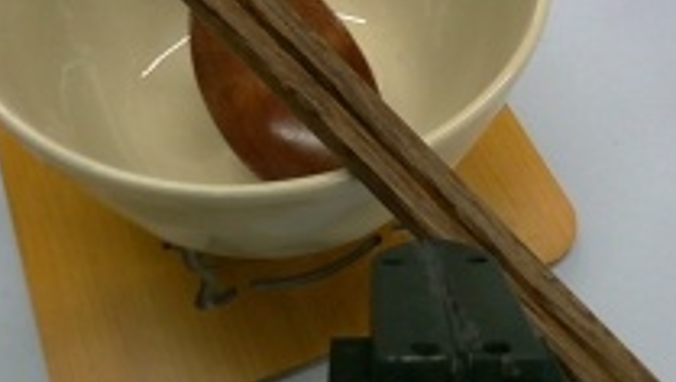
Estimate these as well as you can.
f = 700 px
Prompt: Straight-line distance, the spot at 506,43 to the spot at 341,276 (m)? Roughly is fine.
Response: 0.07 m

Prompt: Locate the cream bowl and estimate the distance from the camera (m).
Response: 92,56, 0.18 m

Prompt: Depth estimate for the spot at 82,150, please. Report lengths in m. Roughly is fine.
Response: 0.17 m

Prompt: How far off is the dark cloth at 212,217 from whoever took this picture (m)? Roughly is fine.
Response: not in this picture

